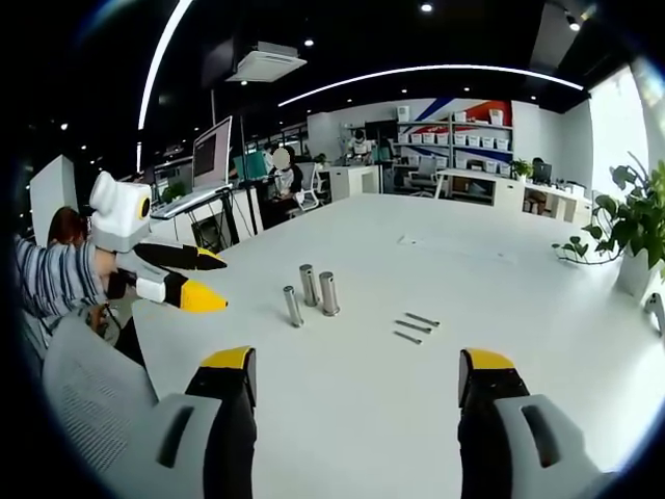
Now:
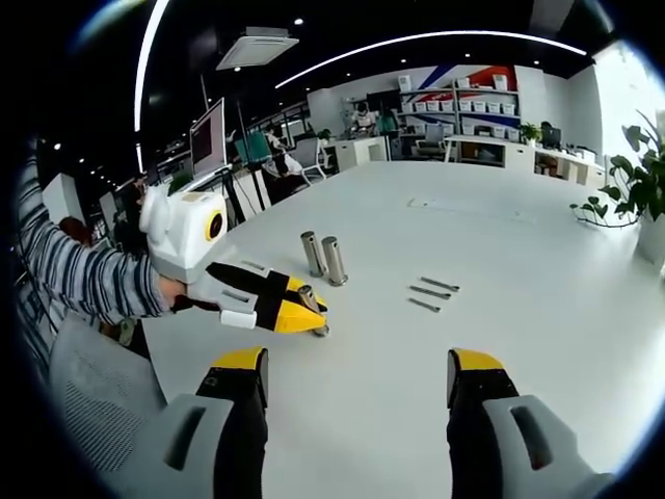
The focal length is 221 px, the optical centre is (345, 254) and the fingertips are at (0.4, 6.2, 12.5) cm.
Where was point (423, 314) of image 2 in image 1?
[407, 346]
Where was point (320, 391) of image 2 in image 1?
[311, 410]
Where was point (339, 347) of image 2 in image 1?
[329, 374]
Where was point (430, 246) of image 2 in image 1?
[416, 284]
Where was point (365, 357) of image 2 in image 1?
[353, 381]
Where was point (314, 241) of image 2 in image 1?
[311, 274]
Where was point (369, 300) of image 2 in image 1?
[358, 331]
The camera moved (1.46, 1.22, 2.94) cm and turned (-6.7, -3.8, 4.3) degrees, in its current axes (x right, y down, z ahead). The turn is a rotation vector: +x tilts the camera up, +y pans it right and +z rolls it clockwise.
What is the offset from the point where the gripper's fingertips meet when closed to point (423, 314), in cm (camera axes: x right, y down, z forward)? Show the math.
Match in image 1: (407, 346)
Lens distortion: small
With the camera's turn undone = (407, 346) rotated by (6.7, 3.8, -4.3) degrees = (426, 313)
Parallax in x = 426 - 423 = 3 px, too small to triangulate
Depth ≈ 22.7 cm
Right of the camera ≈ 8.6 cm
Down from the camera ≈ 6.7 cm
Offset = (right, down, depth) - fingertips = (8.6, 6.7, 22.7) - (0.4, 6.2, 12.5) = (8.2, 0.5, 10.2) cm
Between the fingers? no
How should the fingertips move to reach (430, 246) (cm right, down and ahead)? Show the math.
Match in image 1: (416, 284)
Lens distortion: small
With the camera's turn undone = (416, 284) rotated by (6.7, 3.8, -4.3) degrees = (433, 252)
Parallax in y = 252 - 246 = 6 px, too small to triangulate
Depth ≈ 33.7 cm
Right of the camera ≈ 13.7 cm
Down from the camera ≈ -1.2 cm
Offset = (right, down, depth) - fingertips = (13.7, -1.2, 33.7) - (0.4, 6.2, 12.5) = (13.3, -7.4, 21.2) cm
Between the fingers? no
